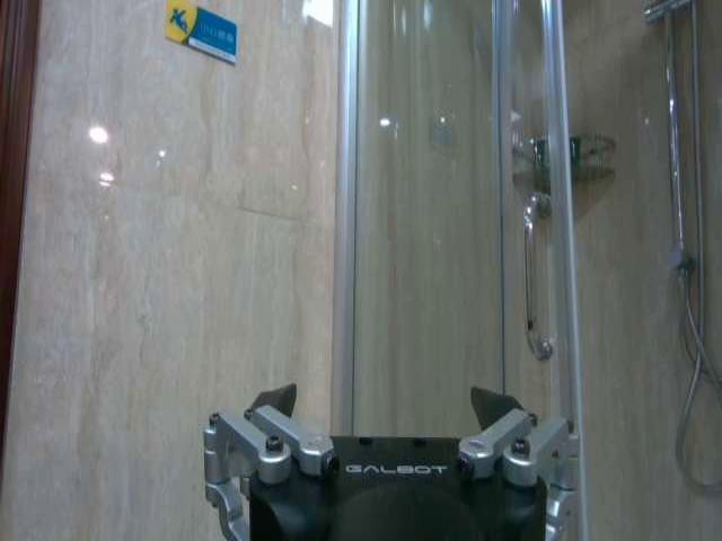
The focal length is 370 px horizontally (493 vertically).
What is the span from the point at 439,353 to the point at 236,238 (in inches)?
15.40

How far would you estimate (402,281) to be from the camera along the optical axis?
65.2 centimetres

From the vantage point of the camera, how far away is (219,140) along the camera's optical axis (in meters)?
0.664

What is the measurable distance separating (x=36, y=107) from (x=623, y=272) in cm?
136.1

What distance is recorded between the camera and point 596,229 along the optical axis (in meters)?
1.151

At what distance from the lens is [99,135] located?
56.3 cm

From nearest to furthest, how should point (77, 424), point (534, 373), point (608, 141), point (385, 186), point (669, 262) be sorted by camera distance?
point (534, 373) < point (77, 424) < point (385, 186) < point (669, 262) < point (608, 141)

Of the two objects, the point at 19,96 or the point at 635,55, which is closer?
the point at 19,96

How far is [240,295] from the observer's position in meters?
0.668

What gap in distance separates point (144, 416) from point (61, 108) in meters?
0.367

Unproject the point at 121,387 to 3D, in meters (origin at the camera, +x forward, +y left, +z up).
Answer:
(0.558, 0.376, -0.132)

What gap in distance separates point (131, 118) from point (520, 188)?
1.972ft

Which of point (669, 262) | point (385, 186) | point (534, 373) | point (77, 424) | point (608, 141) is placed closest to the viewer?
point (534, 373)

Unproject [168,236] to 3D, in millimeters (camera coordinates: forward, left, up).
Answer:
(607, 329, 45)

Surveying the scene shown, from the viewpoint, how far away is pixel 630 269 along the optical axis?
3.496 ft

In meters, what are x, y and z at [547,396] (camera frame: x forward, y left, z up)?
(0.448, -0.222, -0.114)

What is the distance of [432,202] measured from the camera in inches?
23.93

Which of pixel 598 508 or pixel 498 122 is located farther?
pixel 598 508

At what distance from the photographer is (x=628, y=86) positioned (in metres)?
1.097

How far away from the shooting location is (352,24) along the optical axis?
82.2cm

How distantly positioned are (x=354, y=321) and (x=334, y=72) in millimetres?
417

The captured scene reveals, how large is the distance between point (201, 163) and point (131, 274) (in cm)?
18.0

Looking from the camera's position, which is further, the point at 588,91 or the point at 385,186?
the point at 588,91
